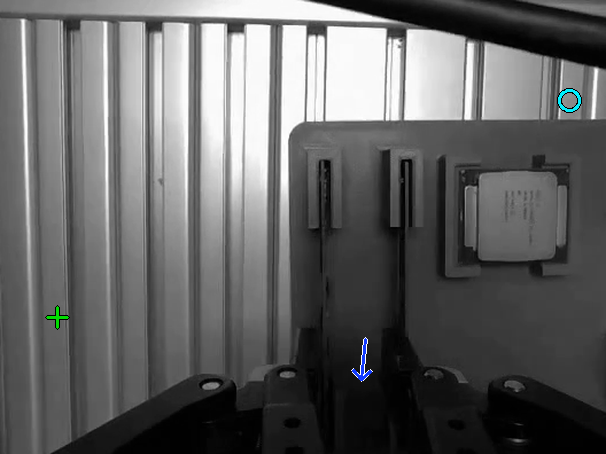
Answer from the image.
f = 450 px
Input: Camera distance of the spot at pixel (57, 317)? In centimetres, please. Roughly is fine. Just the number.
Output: 23
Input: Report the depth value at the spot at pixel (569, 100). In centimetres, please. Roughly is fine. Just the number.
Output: 22
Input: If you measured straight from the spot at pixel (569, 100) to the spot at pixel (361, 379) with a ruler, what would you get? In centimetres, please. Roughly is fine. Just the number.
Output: 18
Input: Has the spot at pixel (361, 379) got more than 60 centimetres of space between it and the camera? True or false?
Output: false
